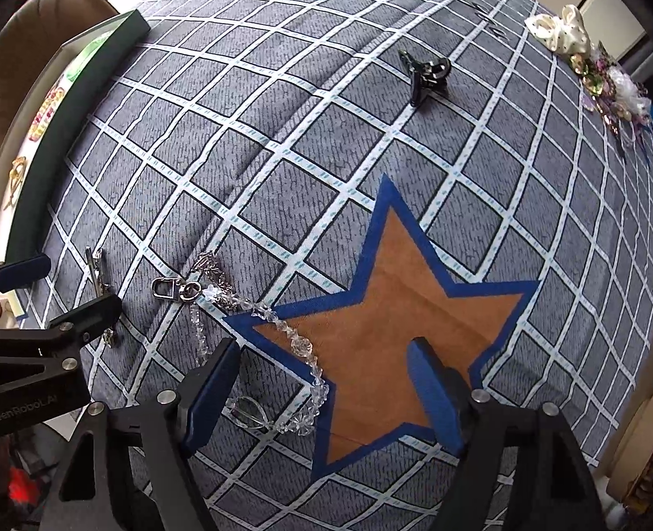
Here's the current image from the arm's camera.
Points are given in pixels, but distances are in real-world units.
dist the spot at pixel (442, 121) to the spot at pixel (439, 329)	114mm.
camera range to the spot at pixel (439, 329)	119mm.
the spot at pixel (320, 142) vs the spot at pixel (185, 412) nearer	The spot at pixel (185, 412).
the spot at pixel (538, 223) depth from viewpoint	122mm.
